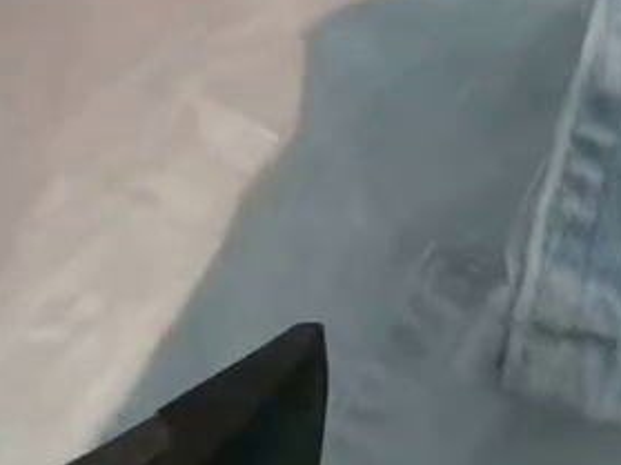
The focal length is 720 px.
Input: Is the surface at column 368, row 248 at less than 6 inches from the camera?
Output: nope
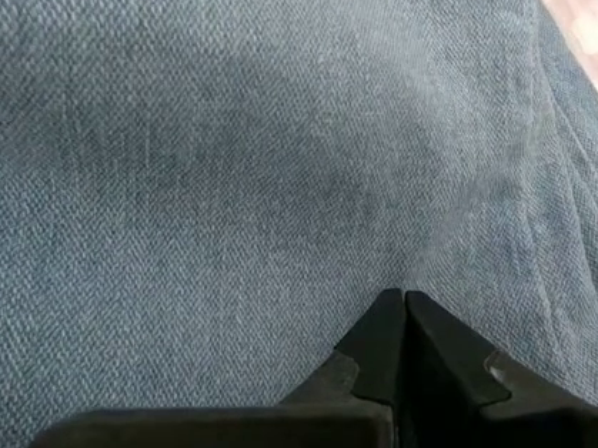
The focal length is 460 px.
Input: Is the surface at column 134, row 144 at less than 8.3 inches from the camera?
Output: yep
